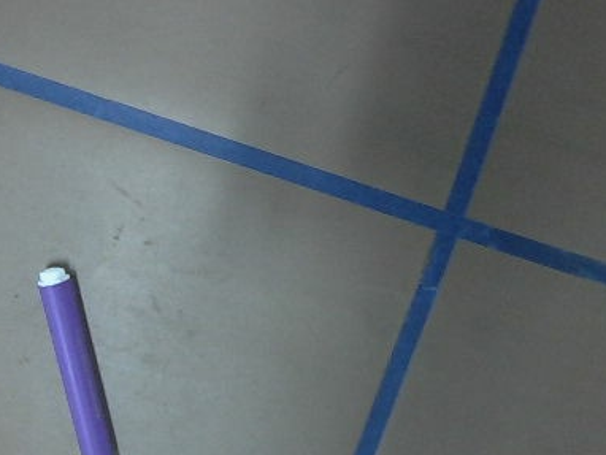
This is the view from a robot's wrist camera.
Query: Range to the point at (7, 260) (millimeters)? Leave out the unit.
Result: 344
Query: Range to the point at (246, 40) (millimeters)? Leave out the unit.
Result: 333
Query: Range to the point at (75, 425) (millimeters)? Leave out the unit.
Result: 350
